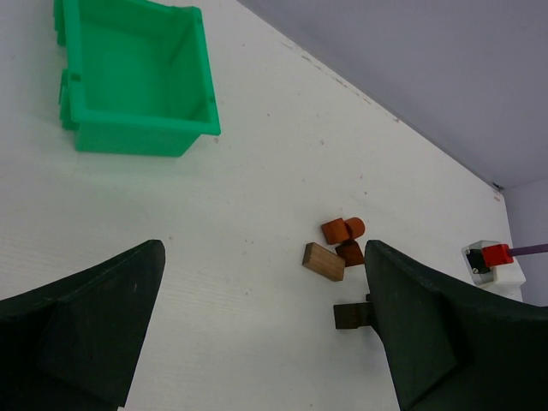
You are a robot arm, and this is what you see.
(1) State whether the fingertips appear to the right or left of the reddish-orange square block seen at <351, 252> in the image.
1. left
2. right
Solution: 1. left
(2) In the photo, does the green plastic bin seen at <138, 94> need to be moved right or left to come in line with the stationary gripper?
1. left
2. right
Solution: 2. right
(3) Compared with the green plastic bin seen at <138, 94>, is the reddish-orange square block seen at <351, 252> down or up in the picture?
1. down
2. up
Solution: 1. down
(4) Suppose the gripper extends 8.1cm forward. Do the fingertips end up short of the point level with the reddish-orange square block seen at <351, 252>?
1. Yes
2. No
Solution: 1. Yes
